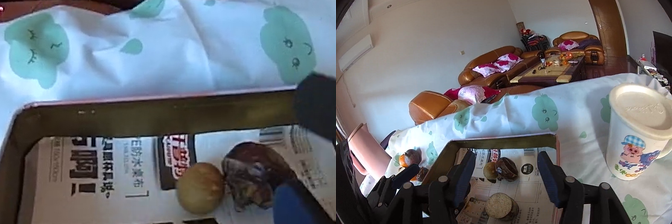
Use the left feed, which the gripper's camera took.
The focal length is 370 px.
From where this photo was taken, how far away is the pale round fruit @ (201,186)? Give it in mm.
177 millimeters
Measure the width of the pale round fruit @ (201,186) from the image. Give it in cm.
2.5 centimeters
